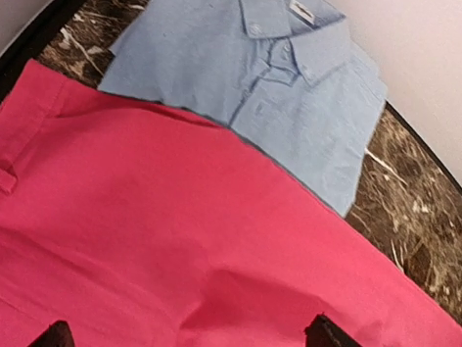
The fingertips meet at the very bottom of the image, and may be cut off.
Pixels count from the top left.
**What's the forward offset of the magenta-pink cloth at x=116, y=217 from the fingertips along the tool axis? Tell me briefly.**
Estimated 142 mm.

**L/R offset to the magenta-pink cloth from the tips? Tell me briefly.**
About 52 mm to the left.

